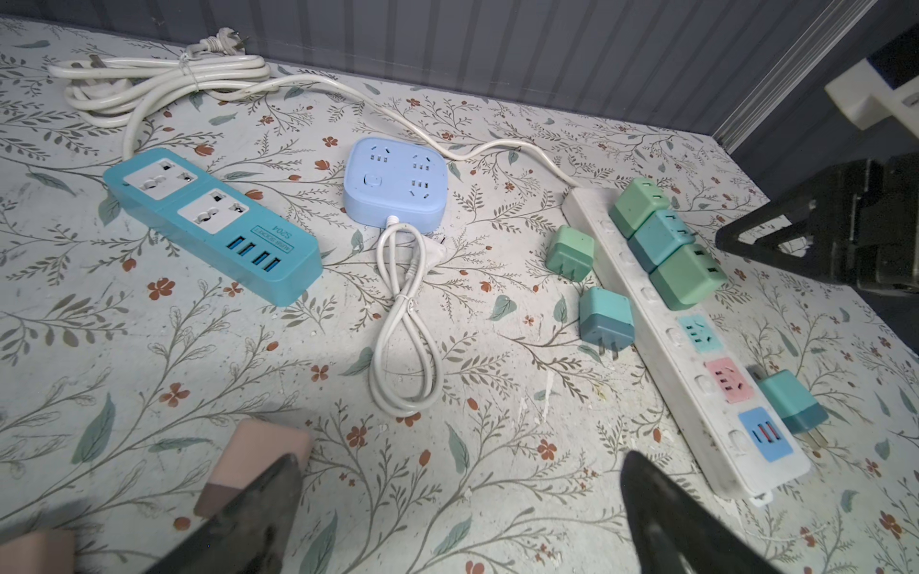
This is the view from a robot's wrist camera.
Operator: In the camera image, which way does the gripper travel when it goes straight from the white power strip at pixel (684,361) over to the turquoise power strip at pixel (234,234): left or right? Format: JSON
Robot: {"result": "left"}
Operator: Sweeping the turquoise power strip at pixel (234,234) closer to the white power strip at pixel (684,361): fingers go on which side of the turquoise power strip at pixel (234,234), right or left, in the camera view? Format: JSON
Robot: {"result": "left"}
